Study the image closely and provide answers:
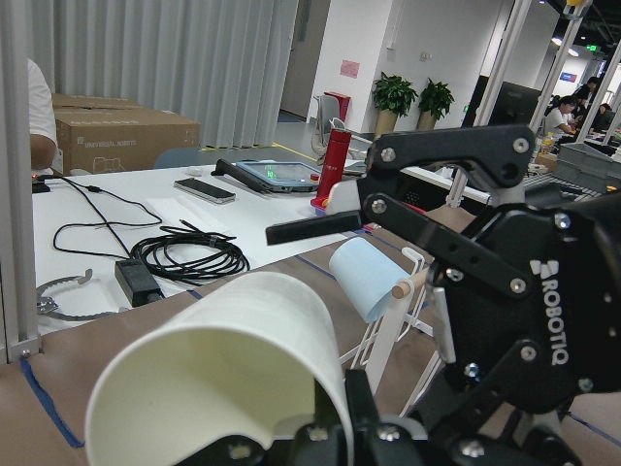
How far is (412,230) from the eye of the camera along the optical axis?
16.3cm

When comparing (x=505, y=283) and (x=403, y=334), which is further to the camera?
(x=403, y=334)

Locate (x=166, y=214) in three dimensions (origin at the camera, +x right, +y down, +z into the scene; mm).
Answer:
(-349, -50, 1073)

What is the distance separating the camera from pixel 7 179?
0.393m

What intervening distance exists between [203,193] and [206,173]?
21.8 centimetres

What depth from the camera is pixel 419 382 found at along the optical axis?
0.551 meters

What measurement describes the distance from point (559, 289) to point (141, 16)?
3840mm

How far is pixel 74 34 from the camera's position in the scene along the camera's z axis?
3076 mm

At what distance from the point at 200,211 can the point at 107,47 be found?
277.2 cm

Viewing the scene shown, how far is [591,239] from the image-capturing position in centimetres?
15.4

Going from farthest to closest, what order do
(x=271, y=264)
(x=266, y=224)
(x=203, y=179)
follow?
(x=203, y=179) → (x=266, y=224) → (x=271, y=264)

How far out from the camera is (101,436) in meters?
0.133

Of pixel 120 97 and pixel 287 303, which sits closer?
pixel 287 303

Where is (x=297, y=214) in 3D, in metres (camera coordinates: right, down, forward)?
(-0.043, -0.058, 1.256)

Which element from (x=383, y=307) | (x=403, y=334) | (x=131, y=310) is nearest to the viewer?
(x=383, y=307)

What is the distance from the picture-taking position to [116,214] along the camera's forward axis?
3.351 feet

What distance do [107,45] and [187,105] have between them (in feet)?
2.627

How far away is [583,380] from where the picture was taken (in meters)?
0.165

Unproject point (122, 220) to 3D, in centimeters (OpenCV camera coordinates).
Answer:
(-42.1, -3.1, 99.7)

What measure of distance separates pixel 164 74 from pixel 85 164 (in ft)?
4.502

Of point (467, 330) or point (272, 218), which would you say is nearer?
point (467, 330)

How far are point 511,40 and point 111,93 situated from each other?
10.067 ft

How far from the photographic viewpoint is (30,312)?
46.2 centimetres
